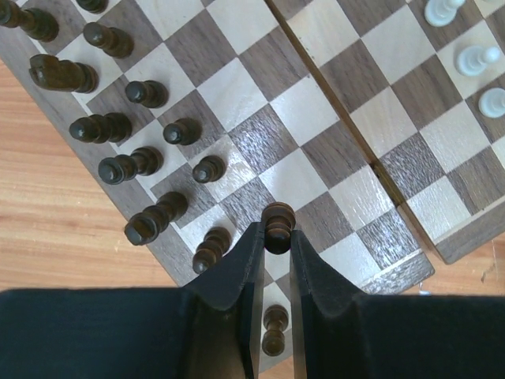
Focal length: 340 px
the square at (230,91) measured width - 2.8 centimetres
